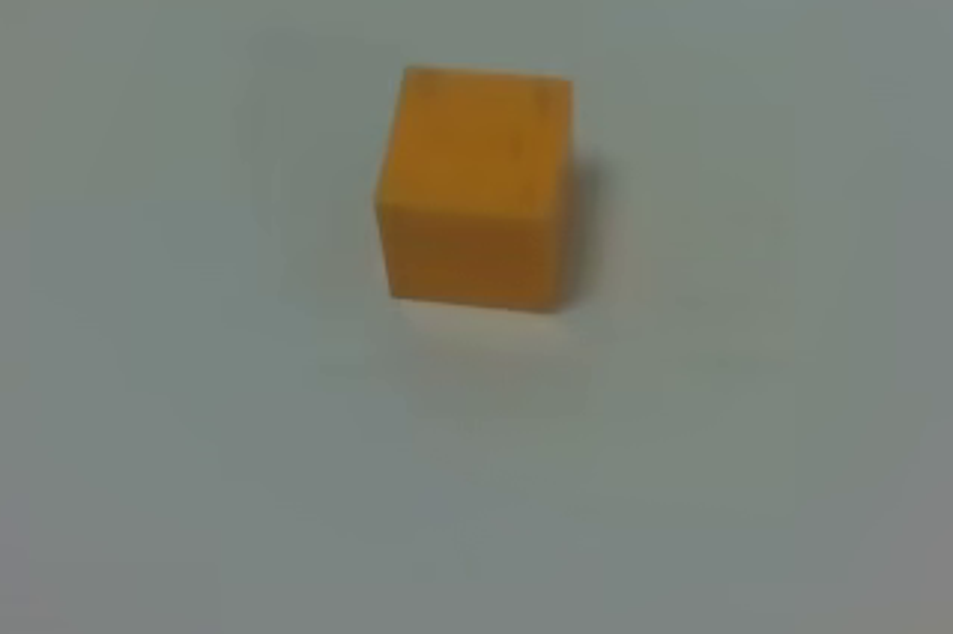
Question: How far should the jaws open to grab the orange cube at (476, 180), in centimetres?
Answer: 4.1 centimetres.

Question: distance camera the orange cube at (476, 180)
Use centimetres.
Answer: 39.0 centimetres.

